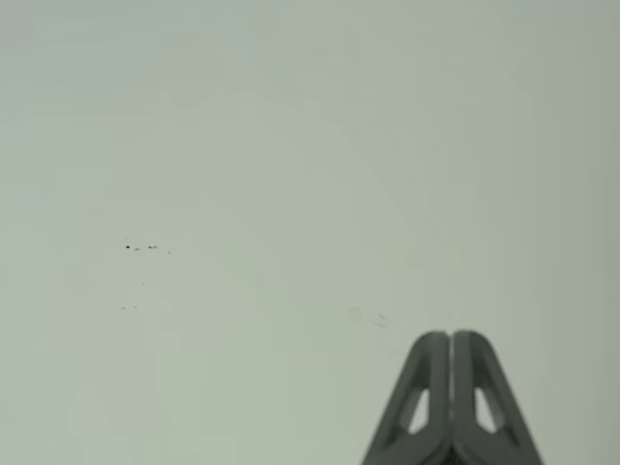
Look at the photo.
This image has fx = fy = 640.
How far is the point at (378, 305) from the point at (324, 73)? Report lengths in inches. Just the number.
9.7

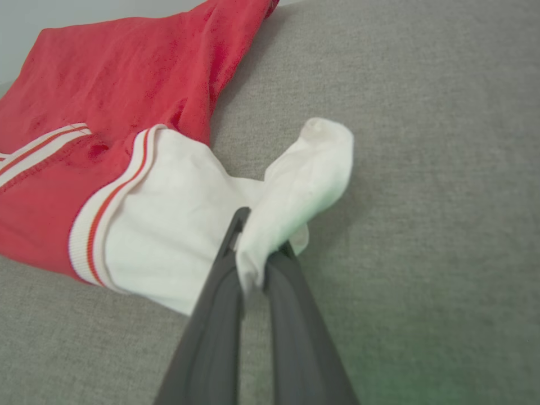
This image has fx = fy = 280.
How far is the point at (328, 92) from the point at (257, 150)? Report lengths in inches. Just the number.
2.3

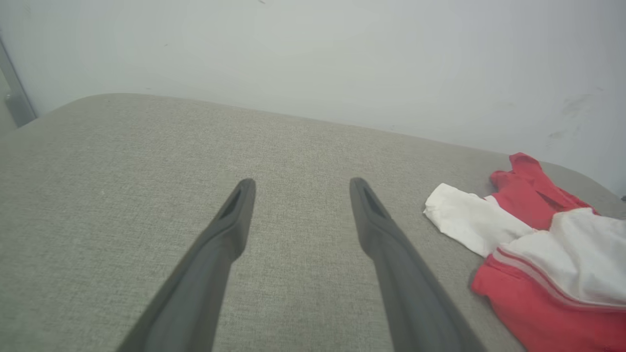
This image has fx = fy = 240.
How far is the point at (471, 258) from the point at (282, 265)? Report lengths in inches. Just the number.
7.6

